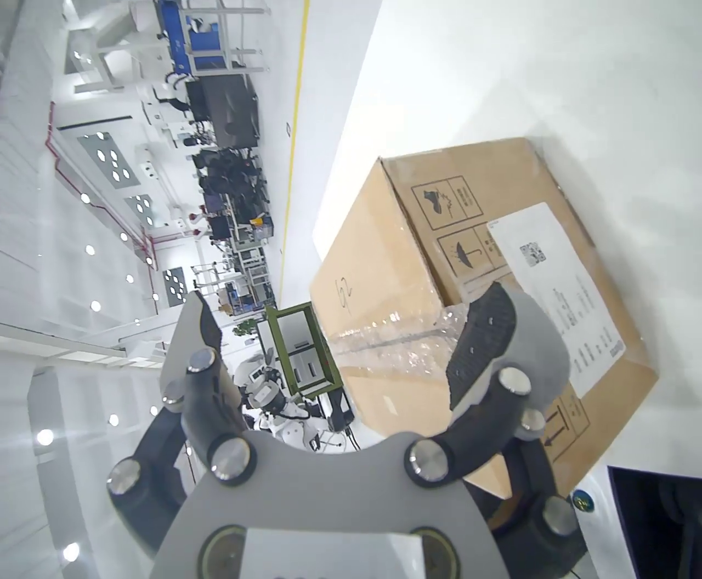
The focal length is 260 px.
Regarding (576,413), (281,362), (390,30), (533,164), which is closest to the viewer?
(576,413)

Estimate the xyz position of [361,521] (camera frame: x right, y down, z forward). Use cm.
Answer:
(0.4, 4.7, 4.9)

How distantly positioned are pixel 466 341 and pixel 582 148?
0.750ft

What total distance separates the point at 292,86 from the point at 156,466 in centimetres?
299.7

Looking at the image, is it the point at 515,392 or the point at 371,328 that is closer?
the point at 515,392

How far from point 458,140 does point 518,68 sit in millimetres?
90

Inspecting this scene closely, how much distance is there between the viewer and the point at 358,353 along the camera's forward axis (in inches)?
13.01

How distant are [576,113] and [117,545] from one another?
797.0 cm

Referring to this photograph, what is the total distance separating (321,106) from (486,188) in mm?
2163

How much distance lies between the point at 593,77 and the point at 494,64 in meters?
0.09

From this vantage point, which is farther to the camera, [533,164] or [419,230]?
[533,164]

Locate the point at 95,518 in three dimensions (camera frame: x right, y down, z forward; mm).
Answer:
(-4554, 4428, 4296)

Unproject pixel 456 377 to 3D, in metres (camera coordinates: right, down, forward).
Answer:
(0.041, 0.034, 0.090)

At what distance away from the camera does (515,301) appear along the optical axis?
82mm

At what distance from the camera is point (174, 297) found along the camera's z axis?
23.187 feet

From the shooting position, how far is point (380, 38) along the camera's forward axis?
1.162 ft

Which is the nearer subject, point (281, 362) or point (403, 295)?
point (403, 295)

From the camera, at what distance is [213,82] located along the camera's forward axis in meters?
3.34

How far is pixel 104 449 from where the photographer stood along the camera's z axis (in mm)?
5141

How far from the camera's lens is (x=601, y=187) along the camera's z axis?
19.3 centimetres

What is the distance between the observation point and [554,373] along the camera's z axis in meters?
0.07

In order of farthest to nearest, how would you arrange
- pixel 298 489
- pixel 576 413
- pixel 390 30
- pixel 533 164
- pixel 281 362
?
pixel 281 362, pixel 390 30, pixel 533 164, pixel 576 413, pixel 298 489

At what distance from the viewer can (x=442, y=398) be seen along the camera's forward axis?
0.682 ft
